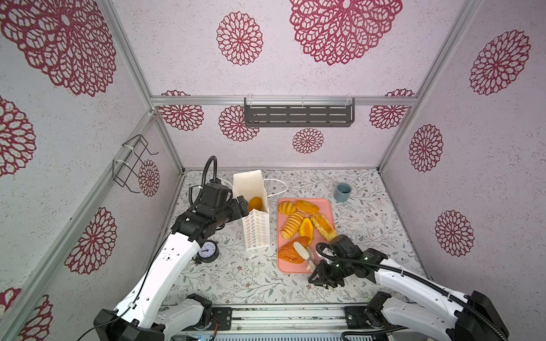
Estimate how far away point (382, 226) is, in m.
1.000
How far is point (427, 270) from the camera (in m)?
0.917
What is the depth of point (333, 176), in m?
1.211
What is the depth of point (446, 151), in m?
0.830
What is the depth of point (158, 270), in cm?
43.1
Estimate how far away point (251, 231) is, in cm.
82.4
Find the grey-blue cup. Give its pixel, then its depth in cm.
(342, 193), 104.5 cm
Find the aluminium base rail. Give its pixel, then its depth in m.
(356, 318), 0.750 m
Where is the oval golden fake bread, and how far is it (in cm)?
(305, 207), 101.2 cm
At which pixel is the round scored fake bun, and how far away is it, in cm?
(287, 207), 101.8 cm
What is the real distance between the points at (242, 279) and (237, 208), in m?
0.354
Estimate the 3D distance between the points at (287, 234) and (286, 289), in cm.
22.1
